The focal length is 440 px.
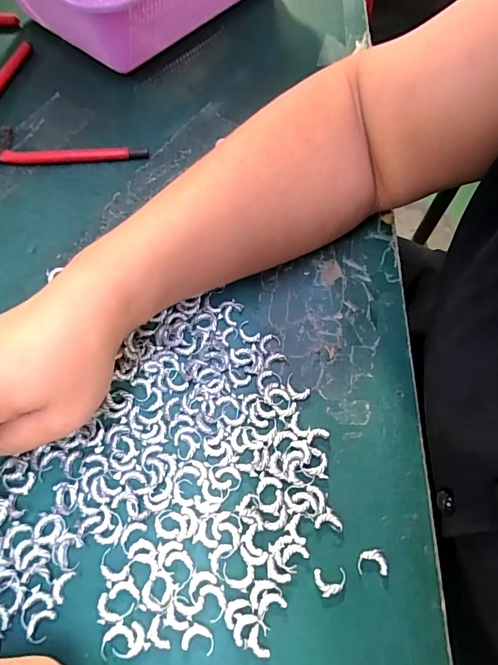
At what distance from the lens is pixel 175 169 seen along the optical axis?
0.333 m

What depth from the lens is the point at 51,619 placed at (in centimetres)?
20.6

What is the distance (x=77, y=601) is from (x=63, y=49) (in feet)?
1.376

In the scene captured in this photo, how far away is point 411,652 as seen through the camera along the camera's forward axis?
20.5 cm

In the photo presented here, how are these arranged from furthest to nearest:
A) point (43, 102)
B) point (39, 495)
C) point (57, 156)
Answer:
point (43, 102) → point (57, 156) → point (39, 495)

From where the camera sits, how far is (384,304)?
0.941 ft

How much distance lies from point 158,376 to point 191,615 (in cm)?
12.1

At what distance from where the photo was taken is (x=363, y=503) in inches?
9.15

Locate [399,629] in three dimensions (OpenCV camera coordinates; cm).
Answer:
(7.1, 14.0, 20.9)

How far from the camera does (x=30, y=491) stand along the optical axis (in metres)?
0.230

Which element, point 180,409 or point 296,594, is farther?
point 180,409

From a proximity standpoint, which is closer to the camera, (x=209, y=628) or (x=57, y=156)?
(x=209, y=628)

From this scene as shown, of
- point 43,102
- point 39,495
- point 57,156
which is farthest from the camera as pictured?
point 43,102

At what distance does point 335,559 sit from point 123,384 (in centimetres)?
14.8

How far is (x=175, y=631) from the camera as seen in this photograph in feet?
0.673

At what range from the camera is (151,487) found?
0.231m

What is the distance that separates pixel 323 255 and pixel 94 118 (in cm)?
21.8

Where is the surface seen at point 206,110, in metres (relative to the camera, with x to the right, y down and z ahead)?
(-0.036, -0.185, 0.363)

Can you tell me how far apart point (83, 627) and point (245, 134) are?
268 mm

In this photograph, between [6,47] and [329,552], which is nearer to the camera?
[329,552]

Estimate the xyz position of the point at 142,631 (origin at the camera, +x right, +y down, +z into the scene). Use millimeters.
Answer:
(-49, 139, 205)

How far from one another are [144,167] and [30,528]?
0.825ft

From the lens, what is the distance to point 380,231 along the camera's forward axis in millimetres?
314
